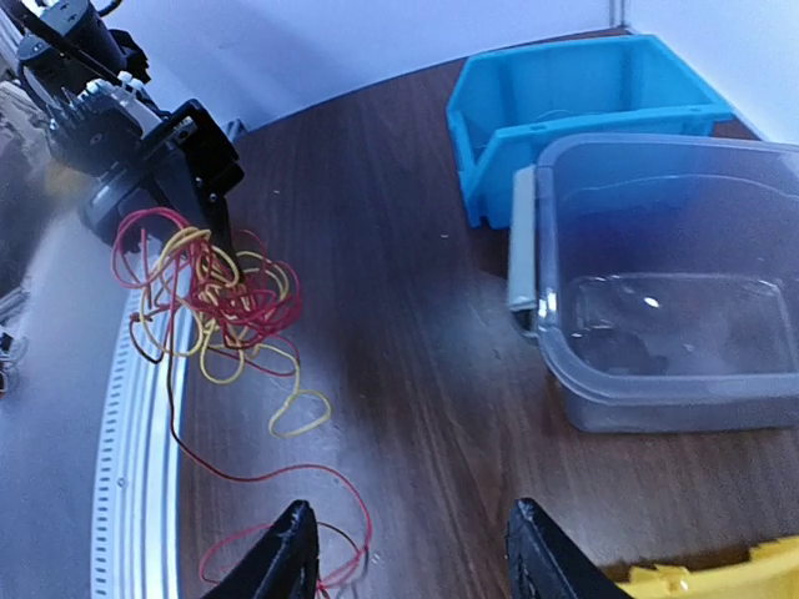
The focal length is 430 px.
[INFO] end effector lateral offset to the blue bin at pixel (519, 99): Right: 12 cm.
